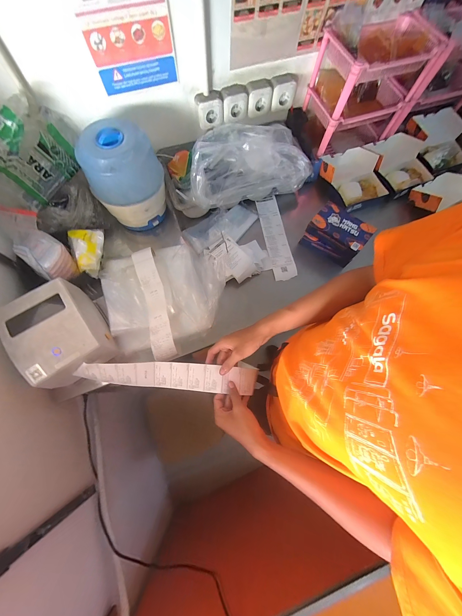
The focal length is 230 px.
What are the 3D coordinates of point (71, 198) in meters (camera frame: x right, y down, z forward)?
(-0.504, -0.347, 0.711)

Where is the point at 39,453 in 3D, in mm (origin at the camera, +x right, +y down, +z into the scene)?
(-534, 403, 629)

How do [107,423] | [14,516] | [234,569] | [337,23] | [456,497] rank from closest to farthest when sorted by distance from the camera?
[456,497] → [14,516] → [337,23] → [234,569] → [107,423]

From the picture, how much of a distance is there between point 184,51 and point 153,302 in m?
0.73

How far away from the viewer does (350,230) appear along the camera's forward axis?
0.73 m

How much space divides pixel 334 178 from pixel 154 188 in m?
0.66

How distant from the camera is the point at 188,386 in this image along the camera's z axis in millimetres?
548

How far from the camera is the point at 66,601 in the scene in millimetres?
585

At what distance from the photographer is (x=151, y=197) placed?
697 millimetres

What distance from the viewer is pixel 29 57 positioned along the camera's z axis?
0.58 metres

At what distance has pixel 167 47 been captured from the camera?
59.8 centimetres

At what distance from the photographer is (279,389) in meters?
0.47

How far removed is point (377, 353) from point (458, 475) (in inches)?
4.67

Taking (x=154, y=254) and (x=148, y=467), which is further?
(x=148, y=467)

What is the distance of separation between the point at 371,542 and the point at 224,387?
338 mm

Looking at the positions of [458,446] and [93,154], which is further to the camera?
[93,154]

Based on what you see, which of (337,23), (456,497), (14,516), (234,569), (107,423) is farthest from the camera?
(107,423)

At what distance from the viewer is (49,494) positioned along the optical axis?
0.59 m

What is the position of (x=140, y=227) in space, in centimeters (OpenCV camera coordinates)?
(-33.0, -29.2, 82.2)

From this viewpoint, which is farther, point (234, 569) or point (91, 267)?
point (234, 569)

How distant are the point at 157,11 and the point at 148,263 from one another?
0.58m

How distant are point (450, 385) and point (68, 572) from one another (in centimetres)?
101.3

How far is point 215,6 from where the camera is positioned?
615mm
